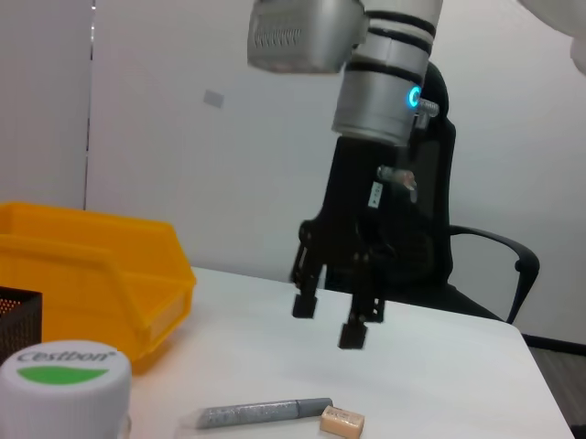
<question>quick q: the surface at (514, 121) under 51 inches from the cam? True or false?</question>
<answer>false</answer>
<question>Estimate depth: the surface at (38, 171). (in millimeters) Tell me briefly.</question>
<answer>In camera coordinates, the surface at (38, 171) has a depth of 747 millimeters.</answer>
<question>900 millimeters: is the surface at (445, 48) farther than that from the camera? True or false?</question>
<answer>true</answer>
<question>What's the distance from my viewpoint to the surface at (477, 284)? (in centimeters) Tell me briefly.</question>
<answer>The camera sees the surface at (477, 284) at a depth of 245.5 centimeters.</answer>
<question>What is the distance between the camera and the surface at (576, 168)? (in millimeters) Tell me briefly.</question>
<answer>From where the picture was taken, the surface at (576, 168) is about 2304 millimeters away.</answer>
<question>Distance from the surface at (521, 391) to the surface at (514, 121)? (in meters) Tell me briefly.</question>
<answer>The 3D distance between the surface at (514, 121) and the surface at (521, 391) comes to 1.934 meters.</answer>
